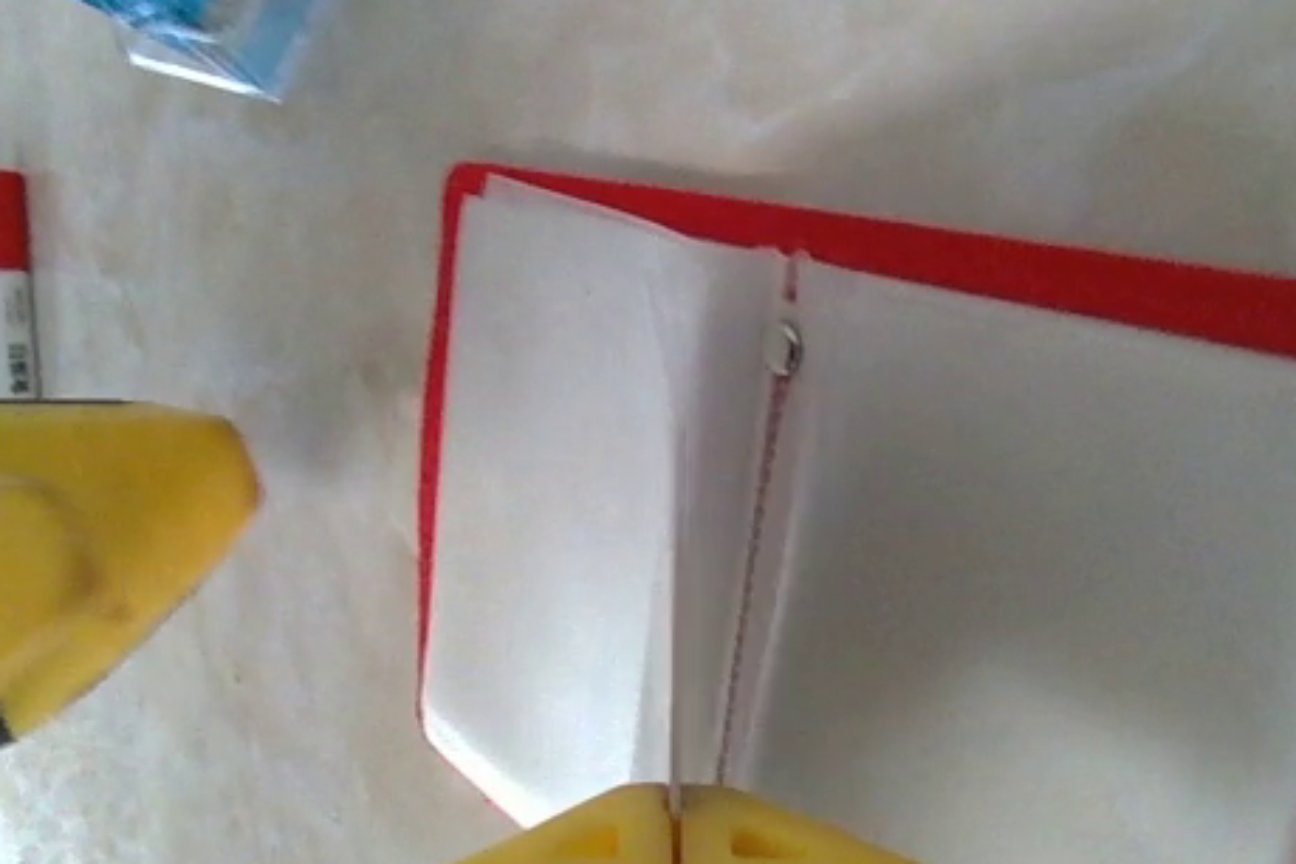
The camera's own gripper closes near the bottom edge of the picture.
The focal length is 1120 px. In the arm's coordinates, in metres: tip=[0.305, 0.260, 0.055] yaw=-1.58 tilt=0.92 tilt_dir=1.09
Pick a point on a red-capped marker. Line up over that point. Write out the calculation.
Red-capped marker: pixel (1, 190)
Spot straight below the gripper: (946, 738)
Gap right in the picture ≈ -0.410 m
Gap up in the picture ≈ 0.099 m
Picture right, in the arm's axes = (cos(yaw), sin(yaw)) = (cos(-1.58), sin(-1.58)) = (-0.009, -1.000)
Picture up, in the arm's axes = (-sin(yaw), cos(yaw)) = (1.000, -0.009)
Move = gap right × picture right + gap up × picture up = -0.410 × (-0.009, -1.000) + 0.099 × (1.000, -0.009) = (0.103, 0.409) m
Target = tip + move = (0.305, 0.260) + (0.103, 0.409) = (0.408, 0.669) m
Length of the move = √(0.103² + 0.409²) = 0.422 m
Lined up before moving (within 0.02 m)? 0.422 ≥ 0.02, so no
